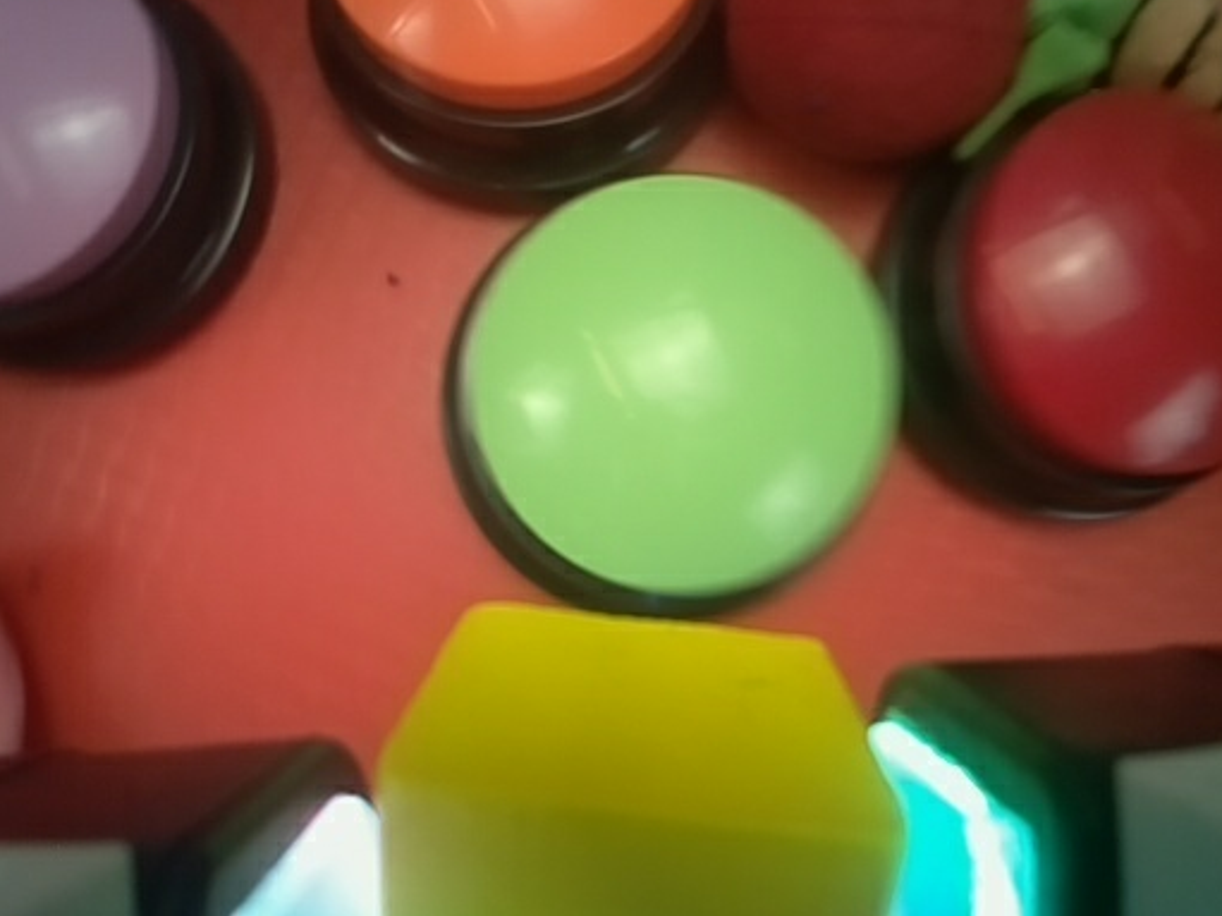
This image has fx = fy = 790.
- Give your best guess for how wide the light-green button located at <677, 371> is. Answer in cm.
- Maybe 7.3 cm.
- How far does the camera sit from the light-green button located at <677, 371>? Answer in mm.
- Roughly 131 mm.
